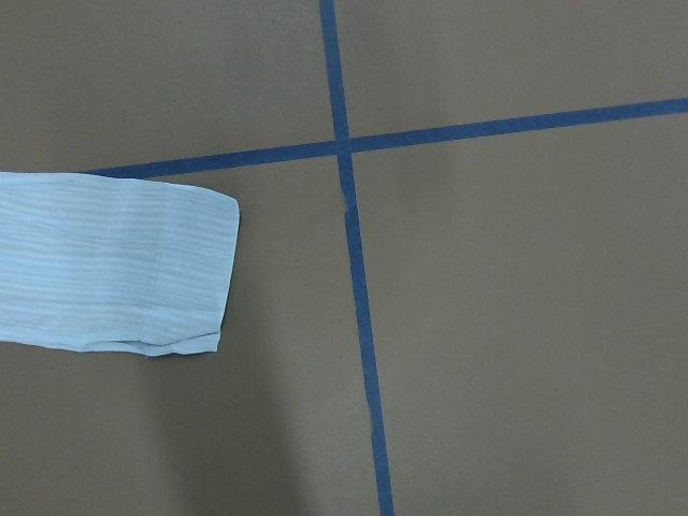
**Can you tell how far the surface at (x=9, y=439) is from the camera?**
Roughly 34.3 cm.

**Can you tell how far the surface at (x=356, y=72) is from the camera?**
Roughly 33.9 cm.

**Can you tell how far the surface at (x=509, y=415) is from the camera?**
Roughly 35.1 cm.

**Can you tell how far the surface at (x=327, y=372) is from the camera?**
Roughly 34.7 cm.

**Can you tell how far the surface at (x=2, y=472) is from the camera?**
Roughly 34.3 cm.

